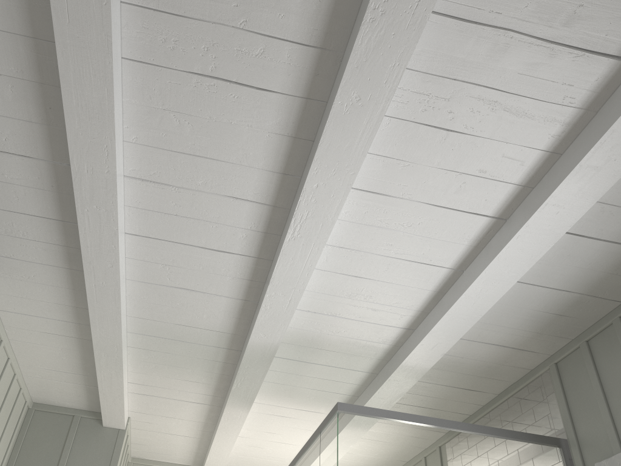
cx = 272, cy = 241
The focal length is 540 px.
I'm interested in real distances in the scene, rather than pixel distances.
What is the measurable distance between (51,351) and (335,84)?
8.62ft

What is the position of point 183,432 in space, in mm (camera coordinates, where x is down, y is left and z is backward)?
(1555, 732, -4369)

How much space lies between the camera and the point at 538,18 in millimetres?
1521

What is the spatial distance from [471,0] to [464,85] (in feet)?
0.90

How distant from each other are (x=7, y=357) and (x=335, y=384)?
82.7 inches

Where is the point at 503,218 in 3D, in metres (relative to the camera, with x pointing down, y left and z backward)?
(-0.09, -0.92, -2.15)

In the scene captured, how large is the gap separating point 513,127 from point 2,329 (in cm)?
294

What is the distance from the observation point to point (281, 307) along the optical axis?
103 inches

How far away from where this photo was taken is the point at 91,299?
2696 mm

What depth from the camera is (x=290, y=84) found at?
174 centimetres

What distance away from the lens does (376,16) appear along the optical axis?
145 centimetres

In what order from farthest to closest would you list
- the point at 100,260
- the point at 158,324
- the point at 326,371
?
the point at 326,371, the point at 158,324, the point at 100,260

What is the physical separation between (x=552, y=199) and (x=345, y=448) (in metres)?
1.43

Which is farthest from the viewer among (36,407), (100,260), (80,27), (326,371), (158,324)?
(36,407)

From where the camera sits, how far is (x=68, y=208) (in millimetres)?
2313

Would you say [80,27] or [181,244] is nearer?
[80,27]

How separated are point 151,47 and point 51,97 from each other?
44cm

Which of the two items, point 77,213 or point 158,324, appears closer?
point 77,213

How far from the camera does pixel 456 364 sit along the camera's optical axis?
311 cm

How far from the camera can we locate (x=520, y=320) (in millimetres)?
2700

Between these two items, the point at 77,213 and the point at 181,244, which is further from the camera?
the point at 181,244

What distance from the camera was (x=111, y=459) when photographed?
4.00m

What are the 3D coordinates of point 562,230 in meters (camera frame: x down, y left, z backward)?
(-0.04, -1.10, -2.04)
